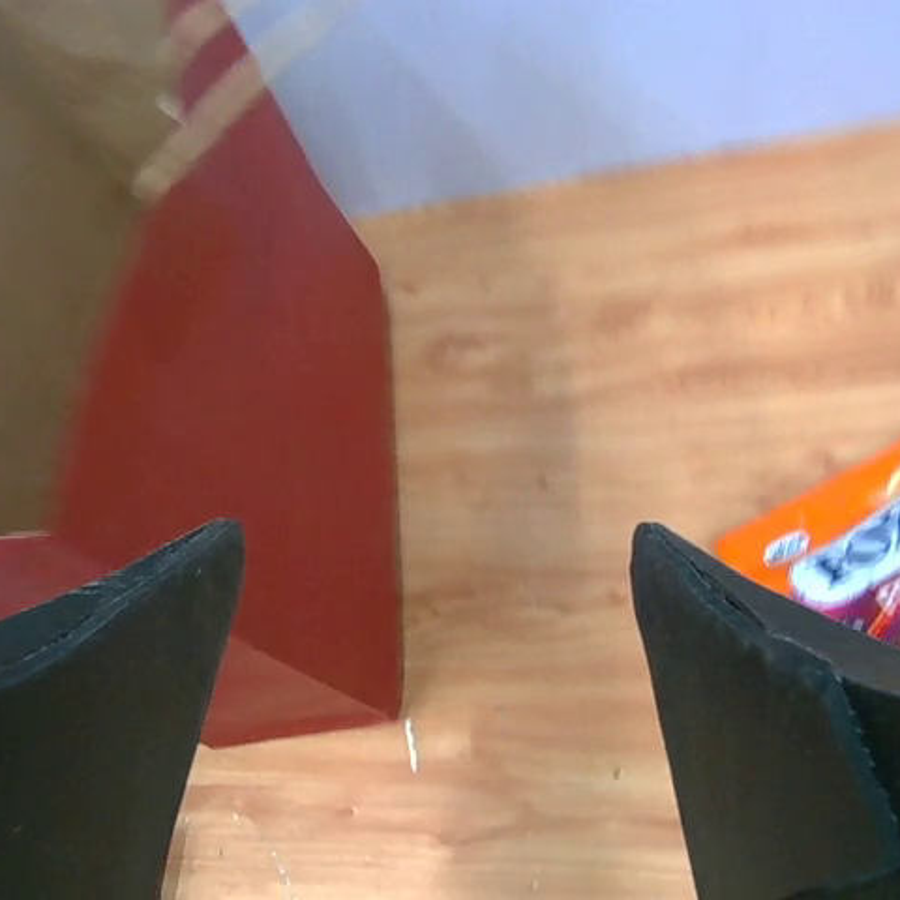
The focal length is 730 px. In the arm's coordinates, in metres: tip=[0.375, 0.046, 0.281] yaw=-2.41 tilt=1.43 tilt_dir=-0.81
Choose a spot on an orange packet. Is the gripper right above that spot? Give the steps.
Orange packet: pixel (884, 555)
Going straight down, the gripper lands at: (575, 754)
Offset right in the image ≈ 0.161 m
Offset up in the image ≈ 0.080 m
Image right, in the arm's axes = (cos(yaw), sin(yaw)) = (cos(-2.41), sin(-2.41)) = (-0.744, -0.668)
Image up, in the arm's axes = (-sin(yaw), cos(yaw)) = (0.668, -0.744)
Move = offset right · image right + offset up · image up = 0.161 · (-0.744, -0.668) + 0.080 · (0.668, -0.744) = (-0.066, -0.167) m
Goal = tip + move = (0.375, 0.046) + (-0.066, -0.167) = (0.309, -0.121) m
Distance to move = √((-0.066)² + (-0.167)²) = 0.180 m
Lined up (within 0.02 m)? 0.180 ≥ 0.02, so no
